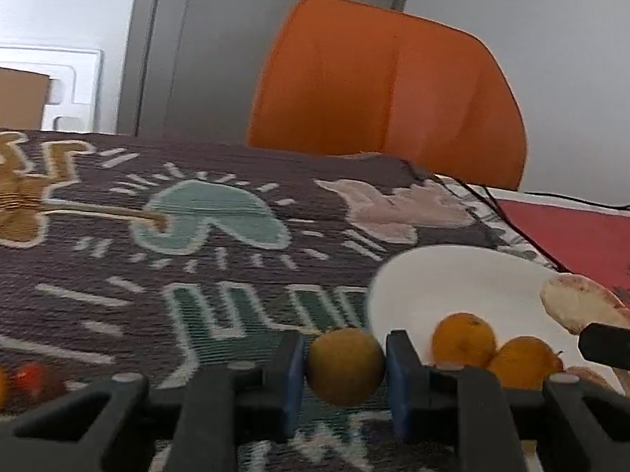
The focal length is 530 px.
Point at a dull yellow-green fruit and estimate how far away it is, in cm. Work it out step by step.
Pixel: (344, 359)
Edges: (345, 328), (345, 406)
Size in the image = 406 - 328 = 78 px
Physical size ≈ 2.1 cm
Distance from the camera = focal length × physical size / size in the image = 530 × 2.1 / 78 = 14.3 cm
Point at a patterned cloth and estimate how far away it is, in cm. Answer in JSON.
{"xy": [85, 254], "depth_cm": 29.9}
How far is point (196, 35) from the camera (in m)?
1.540
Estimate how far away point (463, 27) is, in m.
1.432
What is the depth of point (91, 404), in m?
0.084
